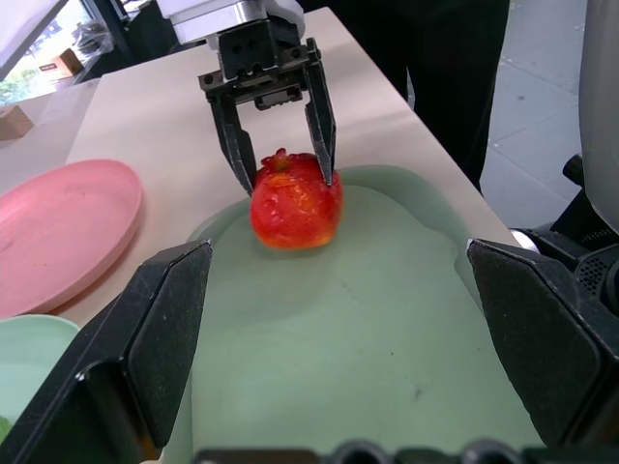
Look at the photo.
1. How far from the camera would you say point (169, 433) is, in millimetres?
The camera is 72 millimetres from point (169, 433).
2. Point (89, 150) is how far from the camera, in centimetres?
I'd estimate 46.6 centimetres.
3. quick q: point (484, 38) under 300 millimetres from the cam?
no
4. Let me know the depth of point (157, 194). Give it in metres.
Estimated at 0.363 metres.
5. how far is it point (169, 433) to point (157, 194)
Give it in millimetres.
~323 millimetres
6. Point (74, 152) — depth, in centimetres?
47.1 centimetres from the camera.
